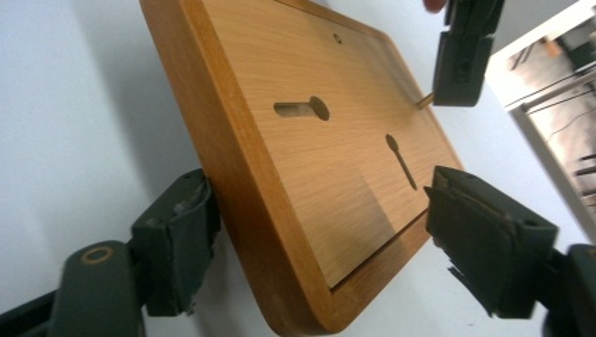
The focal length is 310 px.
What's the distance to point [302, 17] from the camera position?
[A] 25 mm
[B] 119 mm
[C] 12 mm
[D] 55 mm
B
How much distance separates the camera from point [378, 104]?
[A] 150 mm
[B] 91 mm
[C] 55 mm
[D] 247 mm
A
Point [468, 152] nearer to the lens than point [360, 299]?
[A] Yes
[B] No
B
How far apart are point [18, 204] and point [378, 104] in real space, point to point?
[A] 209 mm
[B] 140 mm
B
